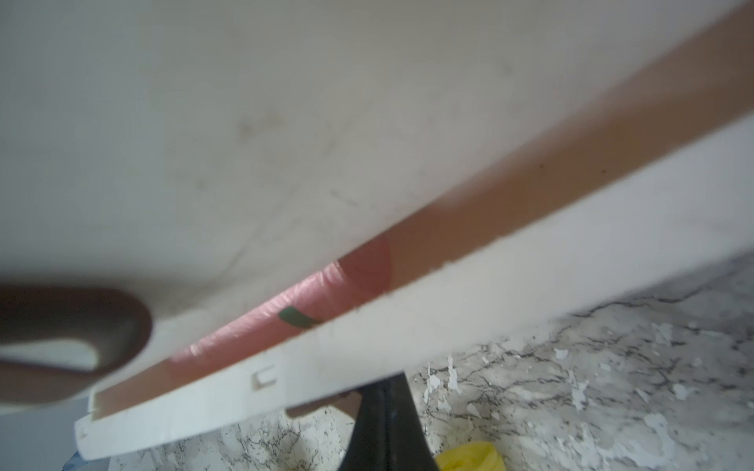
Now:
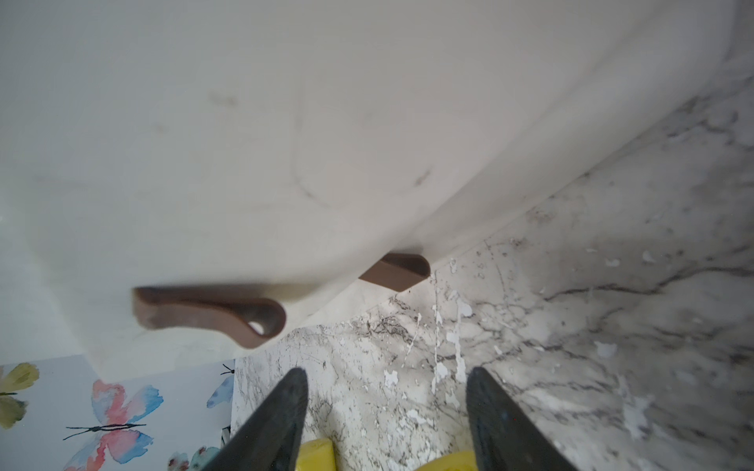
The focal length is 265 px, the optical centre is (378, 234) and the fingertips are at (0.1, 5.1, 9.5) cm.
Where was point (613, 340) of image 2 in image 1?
[565, 347]
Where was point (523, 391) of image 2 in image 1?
[505, 390]
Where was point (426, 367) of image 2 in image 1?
[419, 380]
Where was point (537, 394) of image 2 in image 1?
[515, 390]
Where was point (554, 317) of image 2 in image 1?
[528, 333]
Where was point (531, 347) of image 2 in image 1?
[511, 356]
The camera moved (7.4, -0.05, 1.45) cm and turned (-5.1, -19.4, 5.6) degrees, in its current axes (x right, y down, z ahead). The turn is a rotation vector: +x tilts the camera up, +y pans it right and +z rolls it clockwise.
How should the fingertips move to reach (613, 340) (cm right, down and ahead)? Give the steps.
In image 1: (565, 347)
Lens distortion: small
Corrected for the turn = (565, 347) rotated by (5.1, 19.4, -5.6) degrees = (753, 329)
Shift in x = 753 - 613 = 140 px
Pixels from centre = 753 - 378 = 375 px
Depth = (focal length * move right - pixels from centre * move ahead) / shift = (265 * 7.4 - 375 * 1.45) / 140 = (1961 - 543.75) / 140 = 1417.25 / 140 = 10.1 cm
Right of the camera ≈ 9.0 cm
Down from the camera ≈ 3.8 cm
Offset = (right, down, depth) - fingertips = (9.0, 3.8, 10.1) - (0.1, 5.1, 9.5) = (8.9, -1.3, 0.6) cm
Between the fingers? no
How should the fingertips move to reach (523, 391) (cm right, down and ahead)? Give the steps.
In image 1: (505, 390)
Lens distortion: small
Corrected for the turn = (505, 390) rotated by (5.1, 19.4, -5.6) degrees = (650, 377)
Shift in x = 650 - 523 = 127 px
Pixels from centre = 650 - 378 = 272 px
Depth = (focal length * move right - pixels from centre * move ahead) / shift = (265 * 7.4 - 272 * 1.45) / 127 = (1961 - 394.4) / 127 = 1566.6 / 127 = 12.3 cm
Right of the camera ≈ 6.7 cm
Down from the camera ≈ 6.8 cm
Offset = (right, down, depth) - fingertips = (6.7, 6.8, 12.3) - (0.1, 5.1, 9.5) = (6.6, 1.7, 2.8) cm
Between the fingers? no
